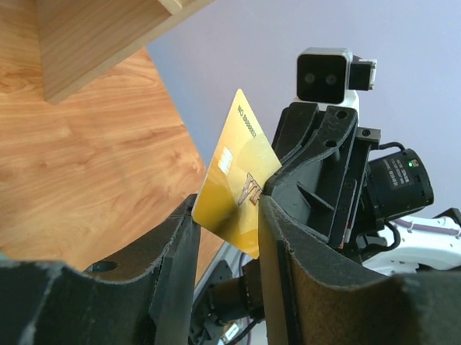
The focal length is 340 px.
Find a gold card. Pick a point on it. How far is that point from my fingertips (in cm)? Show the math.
Where the fingertips would meet: pixel (228, 201), depth ≈ 14.9 cm
Gold card: pixel (239, 167), depth ≈ 14.4 cm
Forward = object depth - fingertip depth = 14.4 - 14.9 = -0.5 cm
Right of the fingertips ≈ 0.5 cm
Down from the fingertips ≈ -1.5 cm
Total distance = √(forward² + right² + down²) = √((-0.5)² + 0.5² + (-1.5)²) = 1.7 cm
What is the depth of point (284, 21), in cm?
70.2
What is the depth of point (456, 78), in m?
0.648
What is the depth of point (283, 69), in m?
0.725
